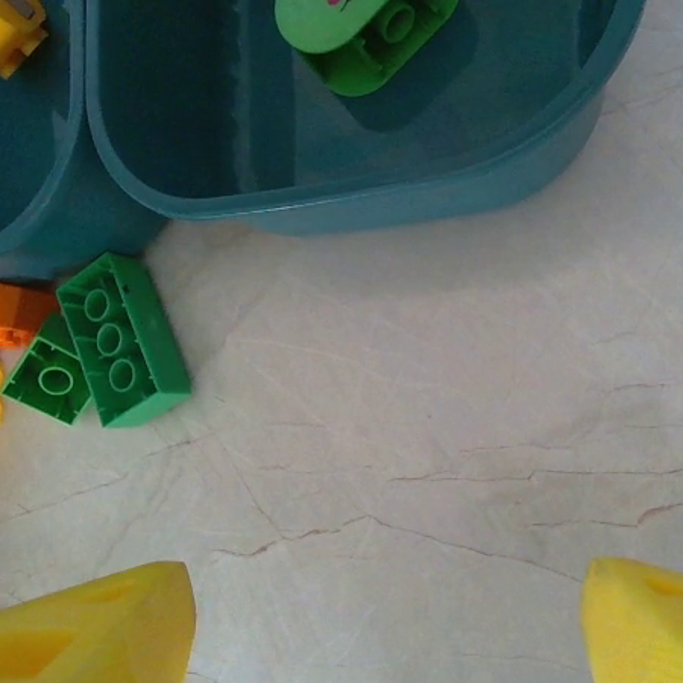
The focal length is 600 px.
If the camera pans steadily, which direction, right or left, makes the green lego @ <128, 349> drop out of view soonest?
right
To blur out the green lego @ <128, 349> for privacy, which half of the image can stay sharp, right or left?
right
